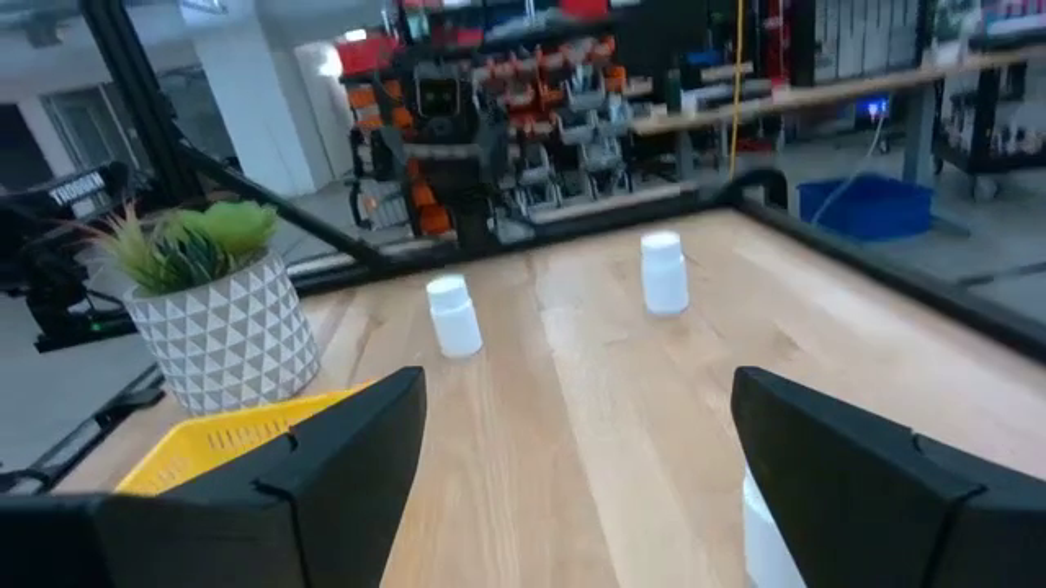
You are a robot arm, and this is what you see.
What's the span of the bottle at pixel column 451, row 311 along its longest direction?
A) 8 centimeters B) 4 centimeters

A)

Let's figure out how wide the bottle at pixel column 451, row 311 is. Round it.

4 centimeters

